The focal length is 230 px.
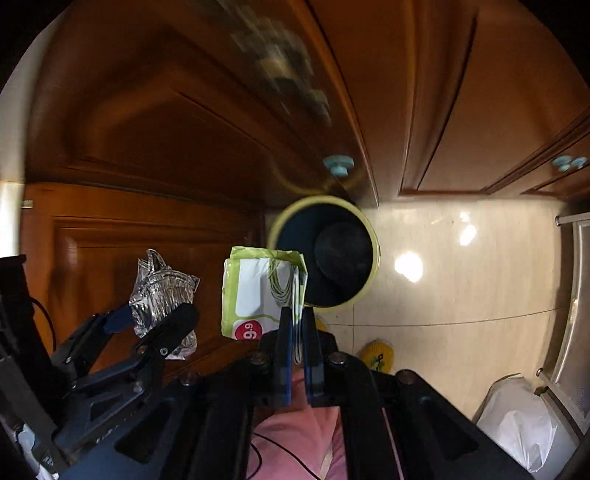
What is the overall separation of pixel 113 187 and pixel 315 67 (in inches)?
13.69

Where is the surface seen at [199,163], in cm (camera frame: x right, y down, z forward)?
(-12.0, -11.3, 24.8)

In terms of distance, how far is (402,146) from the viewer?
23.0 centimetres

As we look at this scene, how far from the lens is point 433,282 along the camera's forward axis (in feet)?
1.830

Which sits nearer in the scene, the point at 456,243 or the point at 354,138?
the point at 354,138

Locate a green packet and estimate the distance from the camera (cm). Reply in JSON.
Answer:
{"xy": [262, 291], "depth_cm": 13.3}

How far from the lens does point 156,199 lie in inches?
13.89

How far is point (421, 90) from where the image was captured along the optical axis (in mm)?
124

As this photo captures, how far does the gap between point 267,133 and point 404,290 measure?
1.867ft

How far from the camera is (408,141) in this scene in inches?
8.47

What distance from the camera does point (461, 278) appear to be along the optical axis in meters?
0.524

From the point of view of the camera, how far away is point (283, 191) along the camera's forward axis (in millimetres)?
427

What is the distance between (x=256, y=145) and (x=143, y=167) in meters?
0.157

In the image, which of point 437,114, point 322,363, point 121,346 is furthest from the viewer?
point 121,346

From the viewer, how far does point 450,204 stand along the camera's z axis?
52.0 cm

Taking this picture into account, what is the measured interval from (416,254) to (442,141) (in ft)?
1.390

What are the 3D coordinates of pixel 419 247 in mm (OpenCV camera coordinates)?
(347, -18, 568)

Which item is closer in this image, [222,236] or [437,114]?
[437,114]
